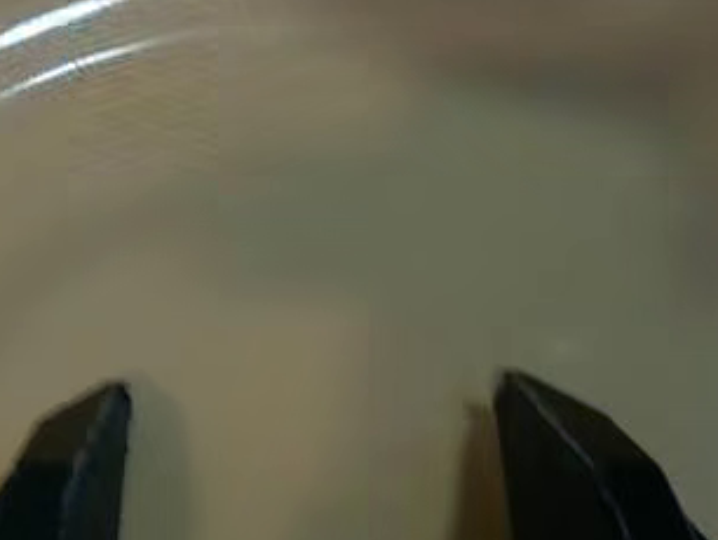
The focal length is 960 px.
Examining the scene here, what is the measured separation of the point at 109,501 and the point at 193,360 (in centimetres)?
2.3

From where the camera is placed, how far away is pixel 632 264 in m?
0.130

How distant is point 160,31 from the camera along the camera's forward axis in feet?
0.475

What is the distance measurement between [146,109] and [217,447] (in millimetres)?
54

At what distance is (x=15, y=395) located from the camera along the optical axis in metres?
0.106

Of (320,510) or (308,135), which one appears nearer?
(320,510)

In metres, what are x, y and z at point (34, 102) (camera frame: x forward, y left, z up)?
(0.133, 0.047, 0.024)

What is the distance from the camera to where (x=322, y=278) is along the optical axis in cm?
12.3

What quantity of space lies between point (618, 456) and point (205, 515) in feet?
0.142

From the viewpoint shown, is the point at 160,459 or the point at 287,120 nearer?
the point at 160,459

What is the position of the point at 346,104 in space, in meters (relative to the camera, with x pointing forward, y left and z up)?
(0.143, 0.002, 0.025)

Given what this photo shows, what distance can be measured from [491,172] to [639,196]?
0.020m

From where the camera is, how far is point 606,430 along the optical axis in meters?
0.095

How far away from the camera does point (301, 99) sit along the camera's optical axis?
5.59 inches

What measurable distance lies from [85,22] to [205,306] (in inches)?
2.11

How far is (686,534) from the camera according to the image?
81 mm

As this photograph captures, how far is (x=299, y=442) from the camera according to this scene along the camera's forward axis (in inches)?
4.31

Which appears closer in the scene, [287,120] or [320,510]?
[320,510]

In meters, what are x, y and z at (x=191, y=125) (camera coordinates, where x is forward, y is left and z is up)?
(0.136, 0.024, 0.021)

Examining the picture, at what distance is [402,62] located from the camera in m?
0.149
